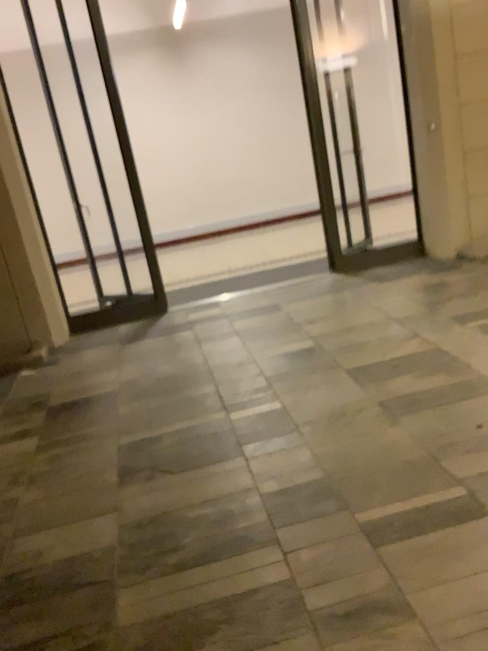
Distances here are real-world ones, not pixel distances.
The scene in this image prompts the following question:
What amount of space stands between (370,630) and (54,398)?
2.87m

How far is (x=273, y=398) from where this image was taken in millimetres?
3641

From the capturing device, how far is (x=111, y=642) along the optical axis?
2081 millimetres

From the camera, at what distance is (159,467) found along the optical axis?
3106 millimetres

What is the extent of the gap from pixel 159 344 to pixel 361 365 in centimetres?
172

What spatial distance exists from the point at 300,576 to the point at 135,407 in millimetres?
1896

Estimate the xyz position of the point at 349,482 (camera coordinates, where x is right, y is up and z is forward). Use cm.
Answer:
(44, -65, 268)

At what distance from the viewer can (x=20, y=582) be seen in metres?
2.46

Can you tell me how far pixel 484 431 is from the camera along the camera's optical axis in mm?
2863

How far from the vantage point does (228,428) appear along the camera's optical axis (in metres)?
3.38

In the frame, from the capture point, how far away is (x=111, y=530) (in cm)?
266

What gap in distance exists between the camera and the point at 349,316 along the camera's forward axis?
4.73 m

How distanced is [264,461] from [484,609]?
4.10 feet

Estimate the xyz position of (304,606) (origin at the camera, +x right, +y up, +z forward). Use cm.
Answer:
(19, -89, 207)

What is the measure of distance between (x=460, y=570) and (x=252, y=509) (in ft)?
2.80

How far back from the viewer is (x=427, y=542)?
88.2 inches

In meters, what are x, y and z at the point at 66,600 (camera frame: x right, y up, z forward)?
(-0.63, -0.97, 2.31)
